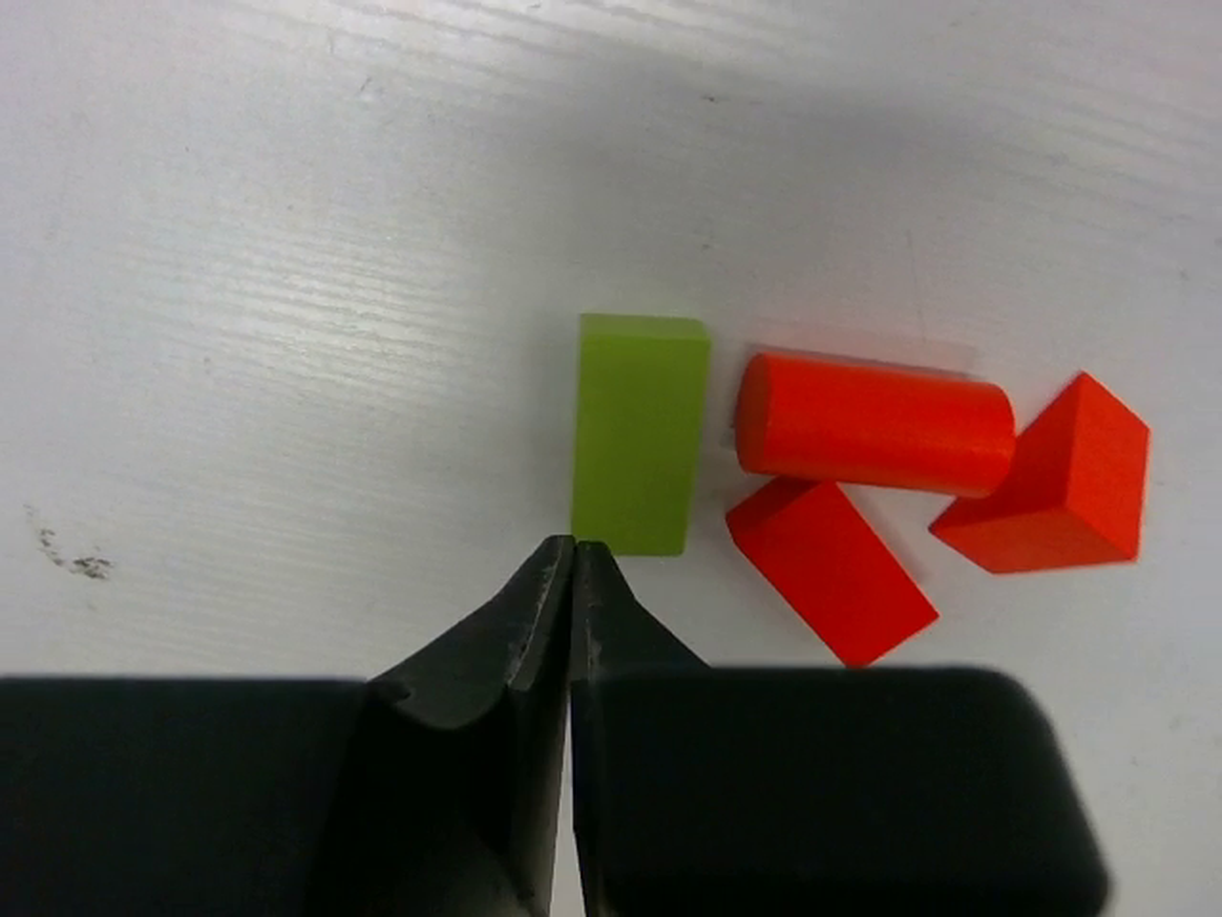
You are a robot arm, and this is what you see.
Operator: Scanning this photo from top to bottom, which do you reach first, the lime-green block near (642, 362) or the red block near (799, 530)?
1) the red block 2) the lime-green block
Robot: 2)
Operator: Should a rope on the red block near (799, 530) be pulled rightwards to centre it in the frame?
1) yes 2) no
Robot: 2)
